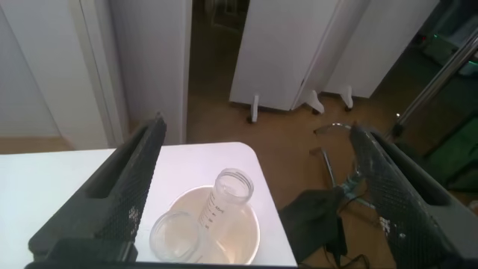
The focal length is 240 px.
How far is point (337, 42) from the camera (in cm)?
135.9
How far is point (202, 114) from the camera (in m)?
1.436
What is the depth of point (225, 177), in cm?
20.8
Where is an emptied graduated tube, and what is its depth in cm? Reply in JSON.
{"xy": [233, 189], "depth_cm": 19.8}
